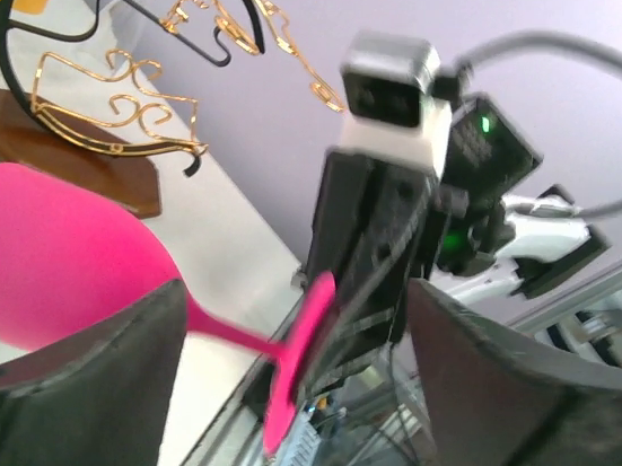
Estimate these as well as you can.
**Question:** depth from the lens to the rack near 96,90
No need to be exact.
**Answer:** Approximately 65 cm.

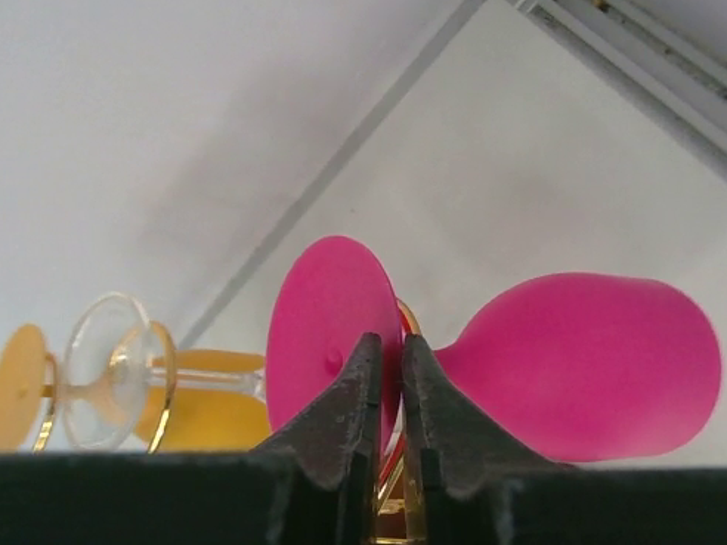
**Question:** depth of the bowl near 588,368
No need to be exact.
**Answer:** Approximately 18 cm.

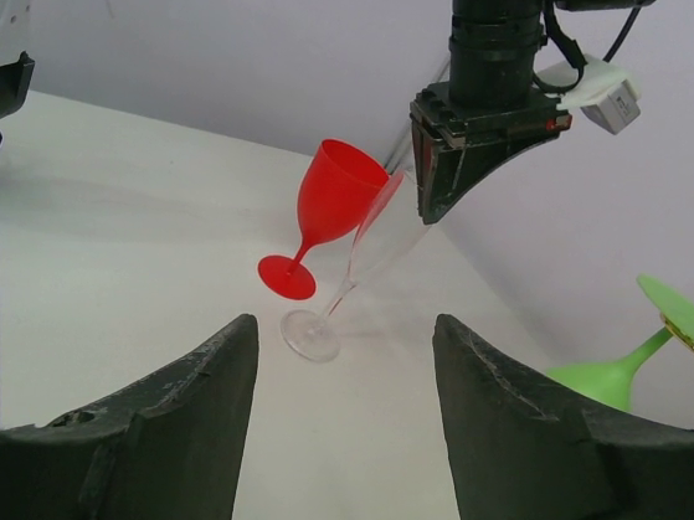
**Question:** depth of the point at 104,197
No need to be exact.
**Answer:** Approximately 53 cm.

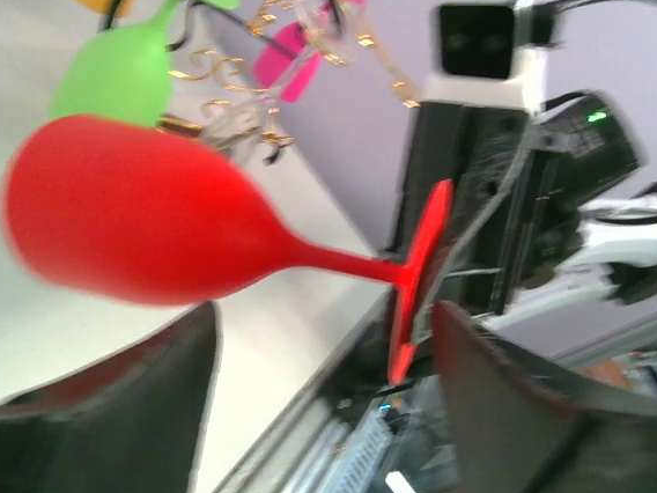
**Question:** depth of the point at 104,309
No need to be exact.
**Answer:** Approximately 42 cm.

